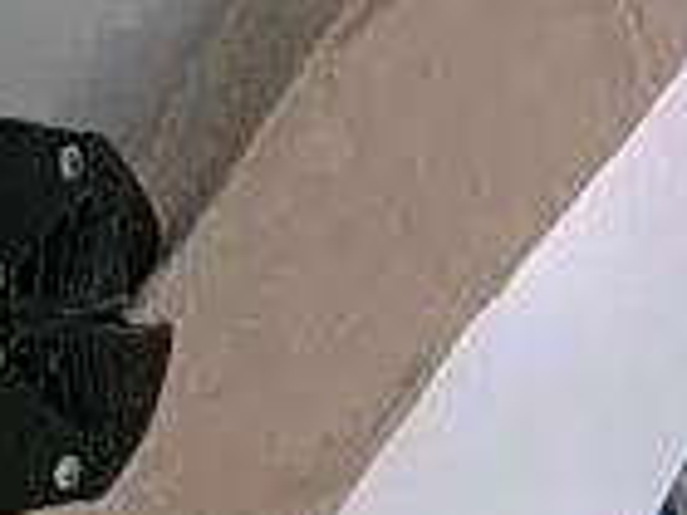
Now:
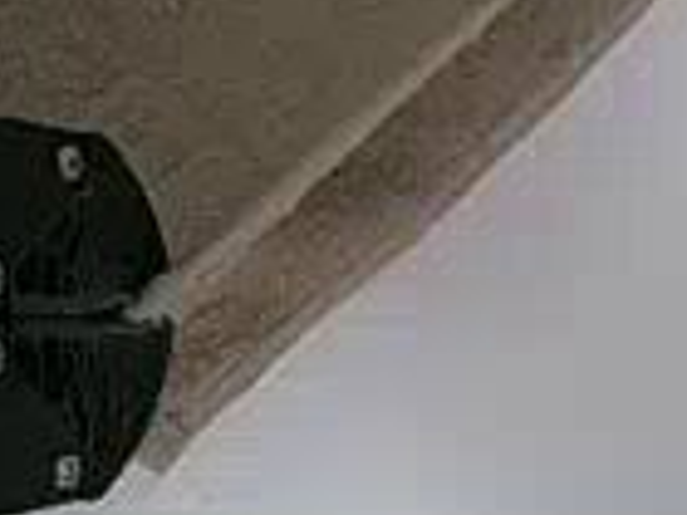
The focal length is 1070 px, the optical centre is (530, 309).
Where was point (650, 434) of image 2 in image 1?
out of view
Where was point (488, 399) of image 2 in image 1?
out of view
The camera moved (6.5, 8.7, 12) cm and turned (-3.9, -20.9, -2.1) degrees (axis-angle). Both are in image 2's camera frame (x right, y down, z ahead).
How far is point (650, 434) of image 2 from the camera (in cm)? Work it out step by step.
In image 1: out of view, so can't triangulate
Depth by eye ≈ 39.2 cm
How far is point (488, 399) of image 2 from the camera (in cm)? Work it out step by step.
In image 1: out of view, so can't triangulate
Depth by eye ≈ 35.2 cm
